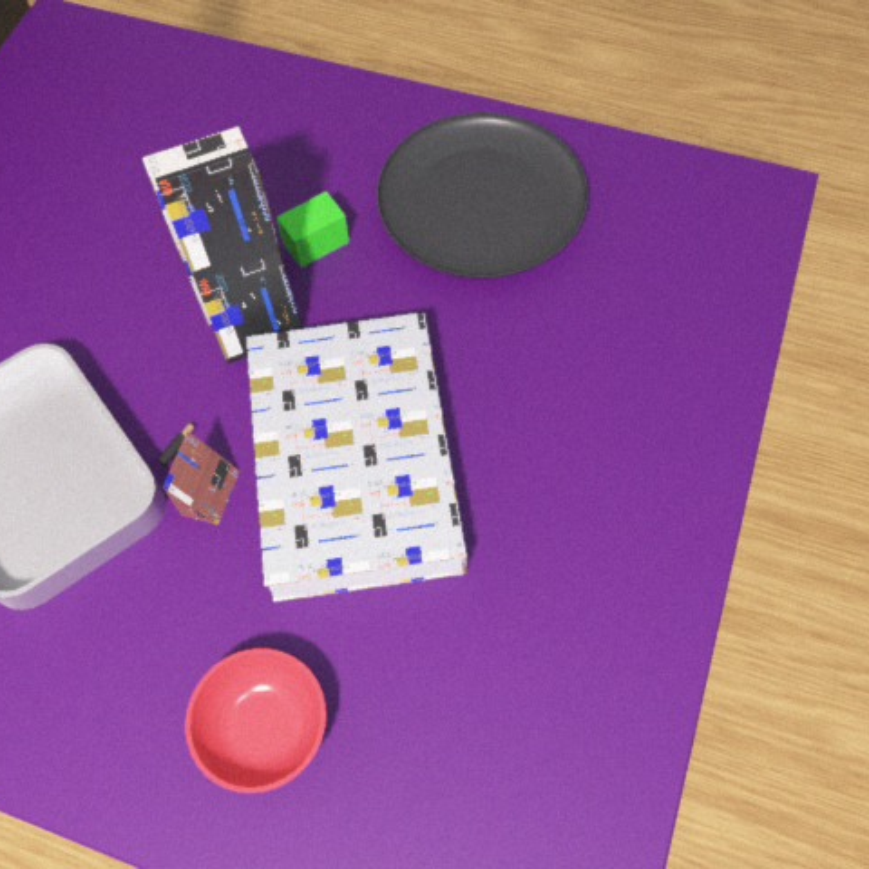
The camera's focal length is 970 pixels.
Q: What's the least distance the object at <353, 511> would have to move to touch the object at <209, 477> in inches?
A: 0.7
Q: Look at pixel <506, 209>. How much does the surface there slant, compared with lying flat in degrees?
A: 0
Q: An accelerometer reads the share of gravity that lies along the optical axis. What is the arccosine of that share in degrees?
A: 27
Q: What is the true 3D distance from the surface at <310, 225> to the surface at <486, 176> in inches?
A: 6.4
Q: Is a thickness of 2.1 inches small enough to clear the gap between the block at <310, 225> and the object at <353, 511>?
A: Yes
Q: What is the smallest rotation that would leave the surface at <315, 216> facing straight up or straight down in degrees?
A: 0
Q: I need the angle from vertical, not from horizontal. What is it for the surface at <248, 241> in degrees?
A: 14
